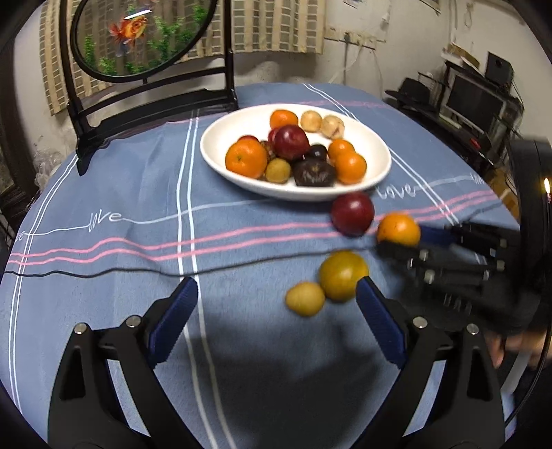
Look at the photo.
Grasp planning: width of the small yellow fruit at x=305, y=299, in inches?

1.0 in

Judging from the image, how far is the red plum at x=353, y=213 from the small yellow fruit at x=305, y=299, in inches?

3.4 in

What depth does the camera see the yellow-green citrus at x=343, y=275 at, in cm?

13.5 cm

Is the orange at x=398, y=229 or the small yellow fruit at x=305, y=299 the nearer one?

The small yellow fruit

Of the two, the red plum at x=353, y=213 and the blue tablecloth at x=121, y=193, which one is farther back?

The blue tablecloth

